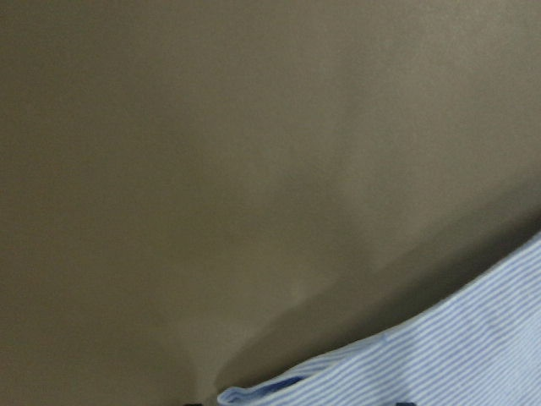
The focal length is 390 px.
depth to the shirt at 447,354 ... 17 cm
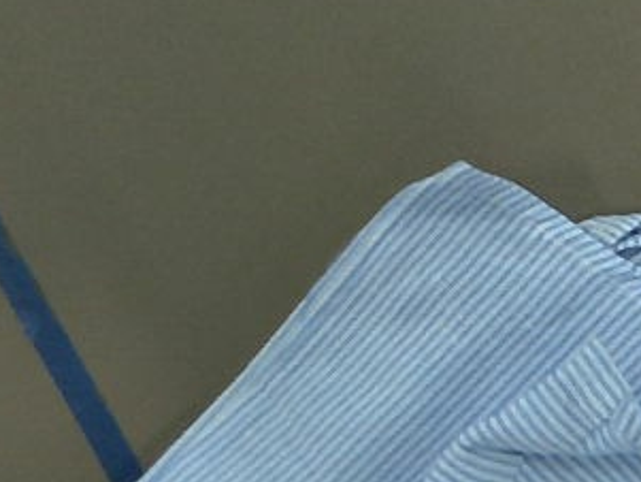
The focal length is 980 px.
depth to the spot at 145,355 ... 27 cm
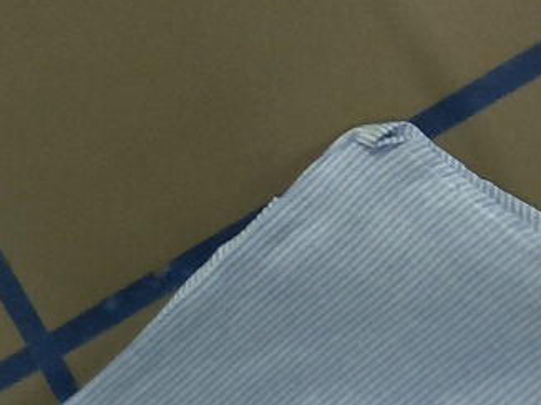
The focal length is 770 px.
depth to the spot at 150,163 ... 27 cm
